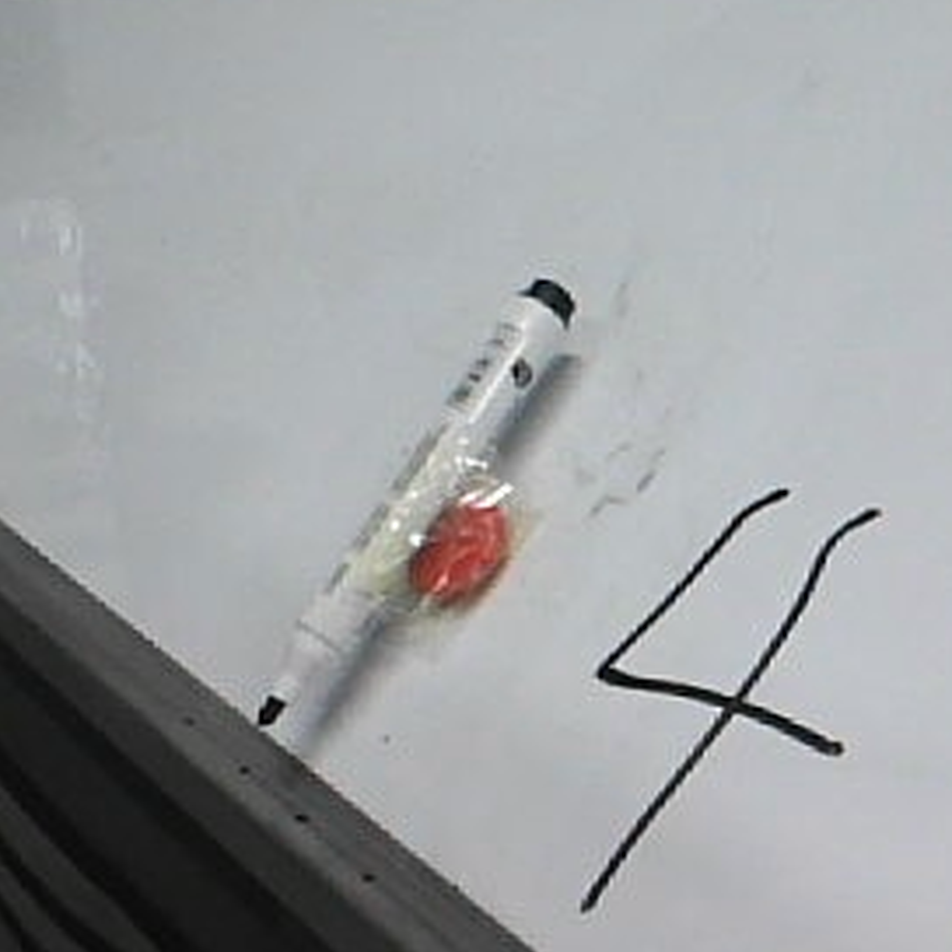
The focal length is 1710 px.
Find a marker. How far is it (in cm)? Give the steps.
Pixel: (502, 379)
Endpoints: (283, 711), (562, 288)
Span in pixels = sqrt((562 - 283)^2 + (711 - 288)^2) = 507 px
Actual span ≈ 12.7 cm
Depth = focal length * actual span / span in pixels = 1710 * 12.7 / 507 = 42.8 cm
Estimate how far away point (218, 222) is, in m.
0.59
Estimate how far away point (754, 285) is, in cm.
41.4
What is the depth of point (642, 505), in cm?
40.2
